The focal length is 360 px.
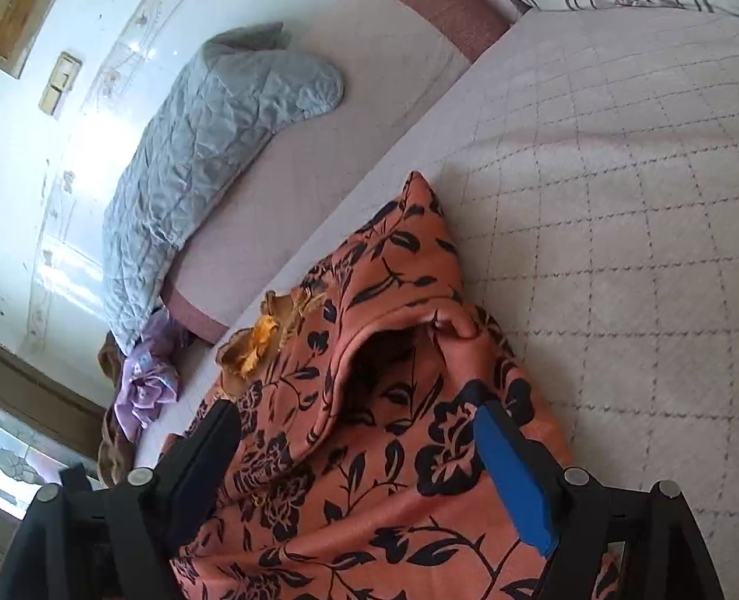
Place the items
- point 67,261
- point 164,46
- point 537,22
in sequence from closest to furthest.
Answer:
point 537,22
point 164,46
point 67,261

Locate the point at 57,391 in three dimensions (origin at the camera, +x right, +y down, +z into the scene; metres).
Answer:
(-1.179, 0.349, 0.939)

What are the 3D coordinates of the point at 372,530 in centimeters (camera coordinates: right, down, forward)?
(0.3, 10.8, 14.2)

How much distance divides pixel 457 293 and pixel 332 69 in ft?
1.226

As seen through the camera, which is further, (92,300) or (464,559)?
(92,300)

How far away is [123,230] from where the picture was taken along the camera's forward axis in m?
0.521

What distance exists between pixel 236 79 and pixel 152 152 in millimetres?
243

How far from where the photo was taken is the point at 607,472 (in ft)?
0.360

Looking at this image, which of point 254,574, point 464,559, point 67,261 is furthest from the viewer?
point 67,261

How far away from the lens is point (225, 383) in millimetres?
407

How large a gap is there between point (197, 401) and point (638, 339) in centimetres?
59.8

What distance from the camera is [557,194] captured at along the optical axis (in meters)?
0.203

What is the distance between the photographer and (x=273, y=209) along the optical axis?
1.661 ft

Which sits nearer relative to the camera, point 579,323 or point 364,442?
point 579,323

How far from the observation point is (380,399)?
0.210m

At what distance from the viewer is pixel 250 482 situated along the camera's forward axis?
23.4 cm

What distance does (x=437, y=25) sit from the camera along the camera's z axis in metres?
0.373

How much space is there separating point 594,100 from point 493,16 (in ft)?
0.940

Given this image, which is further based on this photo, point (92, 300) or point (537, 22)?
point (92, 300)

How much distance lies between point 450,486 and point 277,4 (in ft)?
2.566

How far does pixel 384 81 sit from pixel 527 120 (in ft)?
0.762

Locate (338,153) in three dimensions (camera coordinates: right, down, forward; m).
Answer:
(-0.041, -0.202, 0.464)

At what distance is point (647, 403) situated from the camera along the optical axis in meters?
0.111
